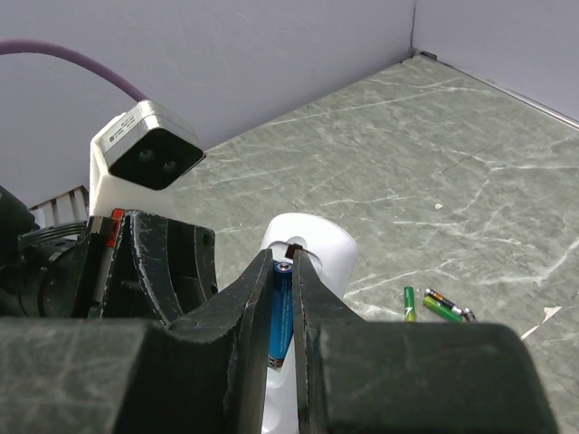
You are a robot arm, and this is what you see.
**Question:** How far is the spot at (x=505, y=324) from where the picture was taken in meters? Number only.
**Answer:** 0.38

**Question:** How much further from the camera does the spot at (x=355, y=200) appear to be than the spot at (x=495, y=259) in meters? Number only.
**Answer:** 0.09

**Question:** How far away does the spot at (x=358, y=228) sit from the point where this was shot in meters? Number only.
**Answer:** 0.48

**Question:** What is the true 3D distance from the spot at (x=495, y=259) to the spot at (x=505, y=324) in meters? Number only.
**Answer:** 0.08

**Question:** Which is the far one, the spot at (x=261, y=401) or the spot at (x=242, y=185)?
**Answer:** spot at (x=242, y=185)

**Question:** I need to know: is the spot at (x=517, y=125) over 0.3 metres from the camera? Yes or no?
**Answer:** Yes

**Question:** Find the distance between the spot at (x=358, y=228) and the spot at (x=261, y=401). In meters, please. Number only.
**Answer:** 0.40

